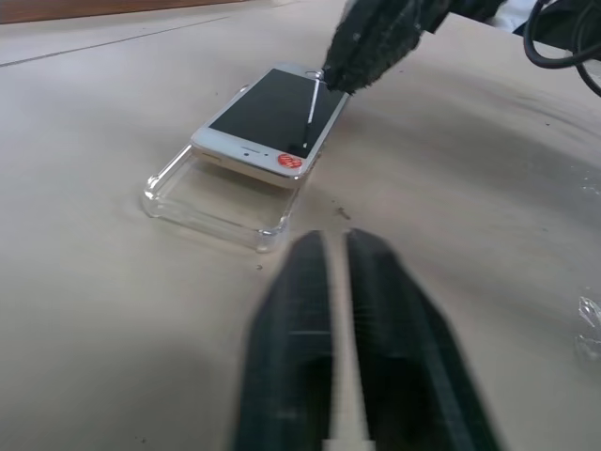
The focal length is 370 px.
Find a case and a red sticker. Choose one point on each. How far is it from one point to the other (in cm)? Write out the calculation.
Case: pixel (208, 197), depth ≈ 14.5 cm
Red sticker: pixel (286, 160), depth ≈ 15.6 cm
Offset across the image ≈ 3.5 cm
Depth offset = 15.6 - 14.5 = 1.1 cm
Total distance = √(offset across the image² + depth offset²) = √(3.5² + 1.1²) = 3.7 cm
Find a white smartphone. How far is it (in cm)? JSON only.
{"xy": [268, 135], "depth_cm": 16.7}
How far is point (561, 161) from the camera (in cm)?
24.7
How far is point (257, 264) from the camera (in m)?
0.128
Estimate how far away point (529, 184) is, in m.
0.212
